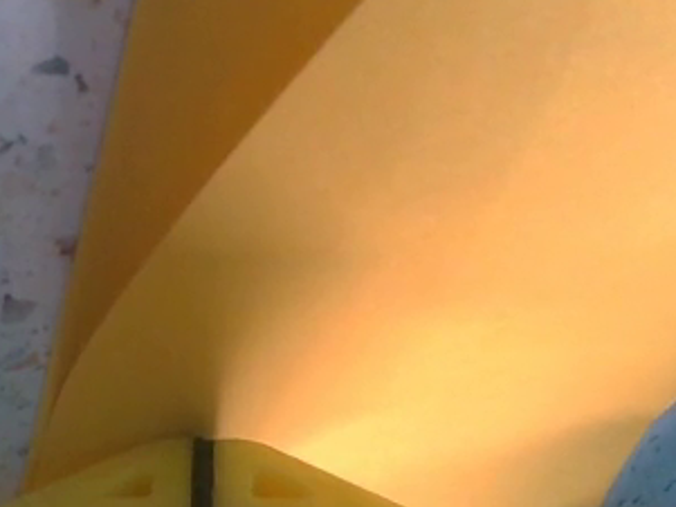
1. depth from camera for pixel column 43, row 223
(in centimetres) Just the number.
7.2
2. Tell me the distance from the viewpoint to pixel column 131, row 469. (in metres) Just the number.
0.081
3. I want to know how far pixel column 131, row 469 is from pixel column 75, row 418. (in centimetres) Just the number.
0.7
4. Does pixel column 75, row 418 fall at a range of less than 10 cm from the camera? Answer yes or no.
yes
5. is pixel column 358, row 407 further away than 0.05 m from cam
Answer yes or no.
yes
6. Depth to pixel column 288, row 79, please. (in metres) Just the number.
0.075
